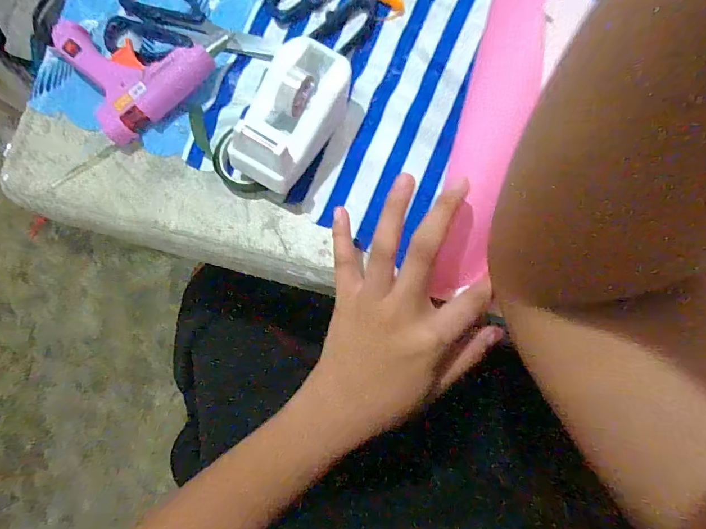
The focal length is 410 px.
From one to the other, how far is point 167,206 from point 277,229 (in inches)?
3.65

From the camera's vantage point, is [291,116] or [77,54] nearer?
[291,116]

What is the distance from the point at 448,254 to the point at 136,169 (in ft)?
0.857

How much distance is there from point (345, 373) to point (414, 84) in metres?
0.231

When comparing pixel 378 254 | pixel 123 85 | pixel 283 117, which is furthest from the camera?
pixel 123 85

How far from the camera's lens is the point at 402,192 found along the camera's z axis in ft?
0.808

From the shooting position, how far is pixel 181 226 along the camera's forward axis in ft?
1.057

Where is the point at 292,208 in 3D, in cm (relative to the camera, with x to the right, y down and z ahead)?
(-4.7, -4.4, 31.5)

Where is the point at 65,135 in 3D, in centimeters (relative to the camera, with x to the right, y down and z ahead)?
(-24.5, -11.0, 34.5)

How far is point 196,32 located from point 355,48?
5.37 inches

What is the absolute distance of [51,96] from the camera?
35.0cm

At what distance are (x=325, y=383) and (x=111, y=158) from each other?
10.11 inches

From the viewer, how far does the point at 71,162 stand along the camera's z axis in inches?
13.42

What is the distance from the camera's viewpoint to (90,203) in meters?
0.333

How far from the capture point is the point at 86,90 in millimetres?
340

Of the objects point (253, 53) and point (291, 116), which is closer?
point (291, 116)

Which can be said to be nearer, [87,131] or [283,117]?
[283,117]

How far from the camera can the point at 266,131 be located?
0.925 ft

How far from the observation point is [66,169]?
1.112 ft

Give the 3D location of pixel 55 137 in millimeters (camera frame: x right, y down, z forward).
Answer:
(-253, -108, 346)

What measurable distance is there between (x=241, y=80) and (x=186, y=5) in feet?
0.294

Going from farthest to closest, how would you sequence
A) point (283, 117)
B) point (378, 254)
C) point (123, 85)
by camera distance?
1. point (123, 85)
2. point (283, 117)
3. point (378, 254)

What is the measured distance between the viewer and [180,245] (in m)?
0.326
